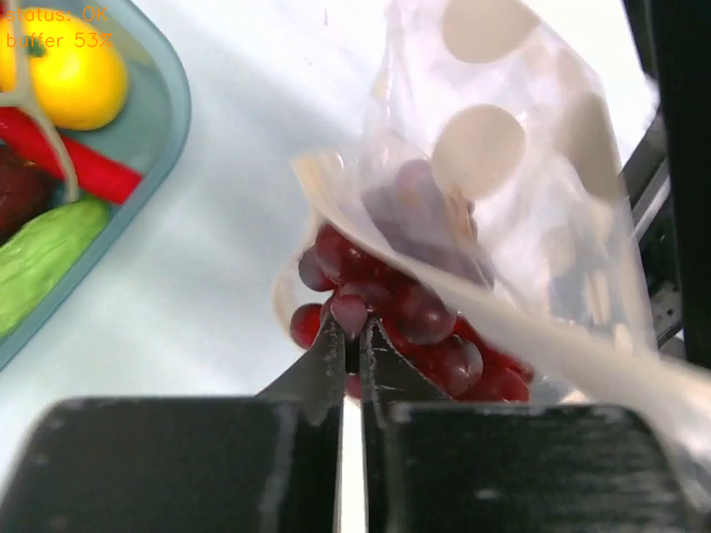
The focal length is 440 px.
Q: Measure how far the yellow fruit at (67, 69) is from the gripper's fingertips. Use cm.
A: approx. 27.2 cm
